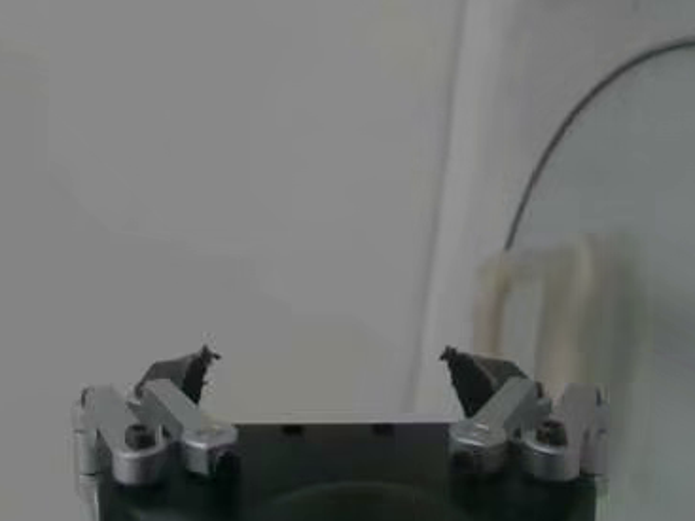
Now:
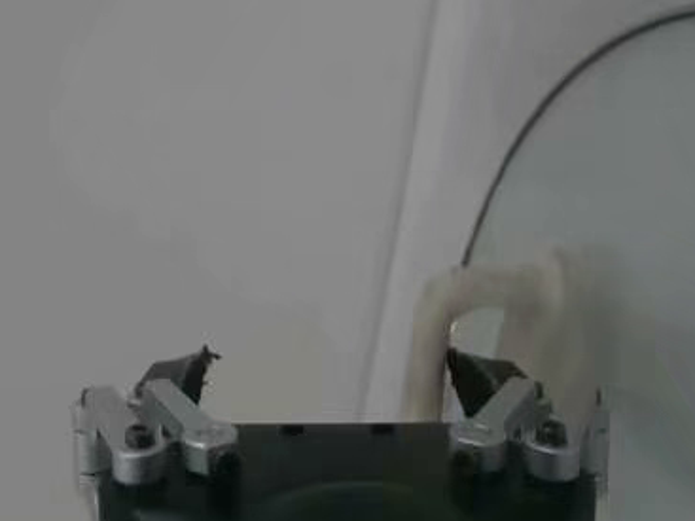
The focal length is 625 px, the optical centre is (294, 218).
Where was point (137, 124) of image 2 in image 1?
[194, 160]
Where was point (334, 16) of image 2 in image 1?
[366, 64]
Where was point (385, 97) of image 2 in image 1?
[412, 134]
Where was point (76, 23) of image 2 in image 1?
[143, 73]
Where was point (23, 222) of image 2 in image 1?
[93, 248]
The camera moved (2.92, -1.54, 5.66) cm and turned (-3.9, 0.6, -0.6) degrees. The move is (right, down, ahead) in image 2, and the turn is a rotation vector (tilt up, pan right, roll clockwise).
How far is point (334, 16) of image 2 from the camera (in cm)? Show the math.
Same point in image 1: (366, 64)
Lens distortion: small
Corrected for the turn = (366, 64) rotated by (3.9, -0.6, 0.6) degrees = (363, 19)
Shift in x = 363 - 334 = 29 px
Pixels from centre = 363 - 294 = 69 px
Depth = (focal length × move right - pixels from centre × move ahead) / shift = (625 × 2.92 - 69 × 5.66) / 29 = (1825 - 390.54) / 29 = 1434.46 / 29 = 49.5 cm
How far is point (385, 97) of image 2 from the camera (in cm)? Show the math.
Same point in image 1: (412, 134)
Lens distortion: small
Corrected for the turn = (412, 134) rotated by (3.9, -0.6, 0.6) degrees = (408, 92)
Shift in x = 408 - 385 = 23 px
Pixels from centre = 408 - 294 = 114 px
Depth = (focal length × move right - pixels from centre × move ahead) / shift = (625 × 2.92 - 114 × 5.66) / 23 = (1825 - 645.24) / 23 = 1179.76 / 23 = 51.3 cm
